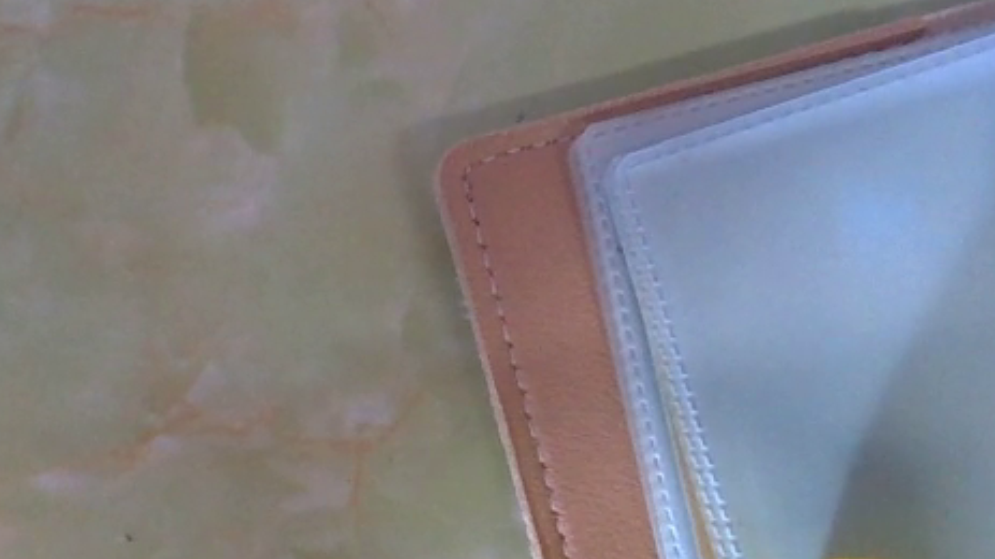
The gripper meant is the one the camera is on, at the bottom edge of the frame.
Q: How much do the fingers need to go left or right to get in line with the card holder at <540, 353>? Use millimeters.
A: Estimate: 19 millimeters right.
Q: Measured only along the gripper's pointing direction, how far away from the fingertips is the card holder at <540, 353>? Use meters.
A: Approx. 0.019 meters.
